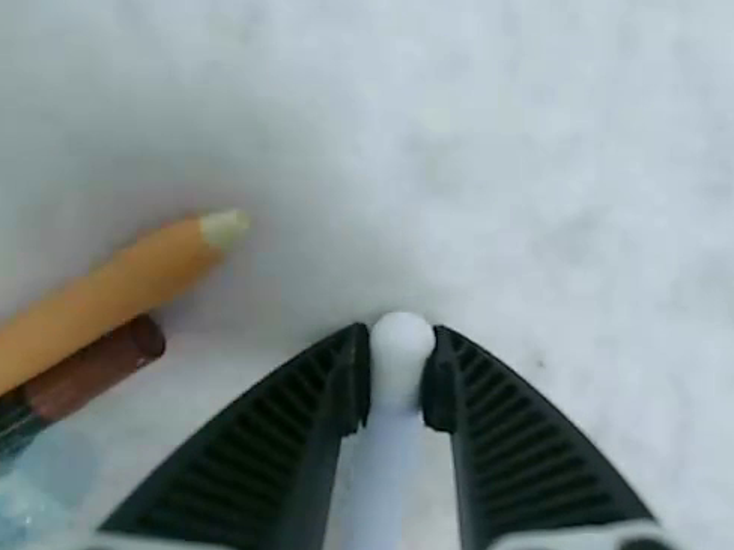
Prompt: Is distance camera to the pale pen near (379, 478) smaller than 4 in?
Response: Nope.

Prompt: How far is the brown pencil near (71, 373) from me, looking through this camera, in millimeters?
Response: That's 133 mm.

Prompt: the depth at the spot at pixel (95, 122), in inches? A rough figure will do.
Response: About 4 in.

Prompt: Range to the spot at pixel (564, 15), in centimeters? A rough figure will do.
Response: Around 10 cm.

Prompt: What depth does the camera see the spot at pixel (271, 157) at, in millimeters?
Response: About 115 mm from the camera.

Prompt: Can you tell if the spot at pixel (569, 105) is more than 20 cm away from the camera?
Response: Nope.

